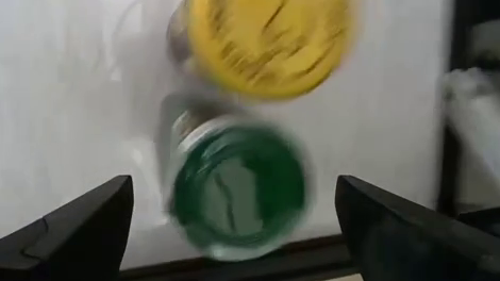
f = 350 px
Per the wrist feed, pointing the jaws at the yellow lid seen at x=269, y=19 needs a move up.
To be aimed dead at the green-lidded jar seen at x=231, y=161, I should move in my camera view up.
